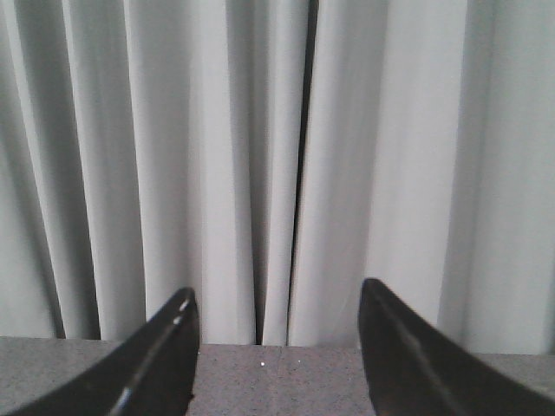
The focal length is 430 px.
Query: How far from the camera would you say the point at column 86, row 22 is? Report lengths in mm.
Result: 620 millimetres from the camera.
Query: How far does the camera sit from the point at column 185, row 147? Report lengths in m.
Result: It's 0.686 metres away.
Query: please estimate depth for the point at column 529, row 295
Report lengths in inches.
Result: About 26.4 inches.
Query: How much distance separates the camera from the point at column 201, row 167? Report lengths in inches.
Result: The point at column 201, row 167 sits about 26.5 inches away.
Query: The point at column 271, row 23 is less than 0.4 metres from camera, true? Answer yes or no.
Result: No.
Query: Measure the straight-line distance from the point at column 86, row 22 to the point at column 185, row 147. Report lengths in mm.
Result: Roughly 224 millimetres.
